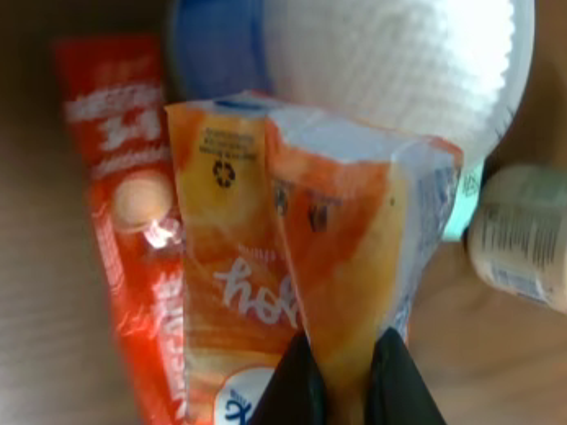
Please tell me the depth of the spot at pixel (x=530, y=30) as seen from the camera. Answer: 5.7 inches
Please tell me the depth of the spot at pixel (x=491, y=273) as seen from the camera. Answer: 10.0 inches
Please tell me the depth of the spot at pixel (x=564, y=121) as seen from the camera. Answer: 11.6 inches
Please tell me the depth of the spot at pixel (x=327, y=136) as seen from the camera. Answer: 3.6 inches
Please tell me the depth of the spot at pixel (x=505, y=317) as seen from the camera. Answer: 11.7 inches
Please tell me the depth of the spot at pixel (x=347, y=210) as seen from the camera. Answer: 3.0 inches
